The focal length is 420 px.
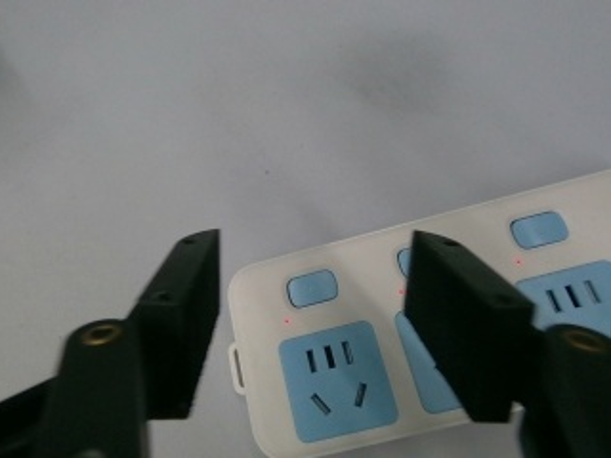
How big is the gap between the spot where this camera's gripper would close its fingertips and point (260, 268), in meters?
0.050

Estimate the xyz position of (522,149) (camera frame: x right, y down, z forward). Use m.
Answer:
(0.097, -0.036, 0.195)

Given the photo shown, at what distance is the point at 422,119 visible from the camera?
0.676 ft

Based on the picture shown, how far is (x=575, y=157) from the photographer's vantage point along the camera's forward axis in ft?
0.628

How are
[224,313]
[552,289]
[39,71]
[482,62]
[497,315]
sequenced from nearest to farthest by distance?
[497,315] → [552,289] → [224,313] → [482,62] → [39,71]

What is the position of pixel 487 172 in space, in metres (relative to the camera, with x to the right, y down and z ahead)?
(0.081, -0.025, 0.193)

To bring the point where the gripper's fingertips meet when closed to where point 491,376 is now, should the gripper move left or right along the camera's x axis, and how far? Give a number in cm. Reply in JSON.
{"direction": "right", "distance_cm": 3.2}

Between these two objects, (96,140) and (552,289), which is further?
(96,140)

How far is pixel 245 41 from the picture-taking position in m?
0.235

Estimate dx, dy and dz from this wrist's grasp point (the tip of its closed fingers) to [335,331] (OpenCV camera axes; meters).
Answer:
(0.010, 0.030, 0.035)

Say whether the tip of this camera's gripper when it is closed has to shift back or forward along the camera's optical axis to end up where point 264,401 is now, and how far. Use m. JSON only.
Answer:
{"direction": "forward", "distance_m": 0.030}

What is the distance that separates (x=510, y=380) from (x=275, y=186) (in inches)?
5.73

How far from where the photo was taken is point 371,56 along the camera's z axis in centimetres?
22.2

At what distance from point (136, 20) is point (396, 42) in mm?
159

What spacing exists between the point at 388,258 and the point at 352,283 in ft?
0.054

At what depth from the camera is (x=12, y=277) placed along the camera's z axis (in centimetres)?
19.9

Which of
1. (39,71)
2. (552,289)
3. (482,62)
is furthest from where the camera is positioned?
(39,71)

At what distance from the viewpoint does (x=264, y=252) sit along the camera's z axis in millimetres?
191

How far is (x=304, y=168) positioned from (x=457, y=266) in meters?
0.127

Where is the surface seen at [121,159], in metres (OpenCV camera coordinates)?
(-0.100, -0.038, 0.216)

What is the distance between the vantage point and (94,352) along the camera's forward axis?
0.199ft

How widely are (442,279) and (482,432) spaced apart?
0.104 meters

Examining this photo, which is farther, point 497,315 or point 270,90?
point 270,90

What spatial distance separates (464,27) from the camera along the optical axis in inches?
8.72

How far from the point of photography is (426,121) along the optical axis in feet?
0.674

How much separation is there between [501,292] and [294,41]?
0.649 ft

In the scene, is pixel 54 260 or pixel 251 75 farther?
pixel 251 75
